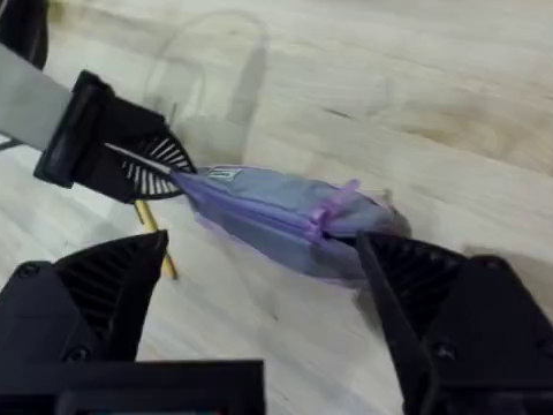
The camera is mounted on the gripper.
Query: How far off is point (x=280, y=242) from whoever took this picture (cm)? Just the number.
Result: 34.1
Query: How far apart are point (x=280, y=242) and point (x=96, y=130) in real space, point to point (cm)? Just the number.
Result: 18.9
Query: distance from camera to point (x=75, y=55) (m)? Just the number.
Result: 0.646
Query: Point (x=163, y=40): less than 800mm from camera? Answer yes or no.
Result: Yes.
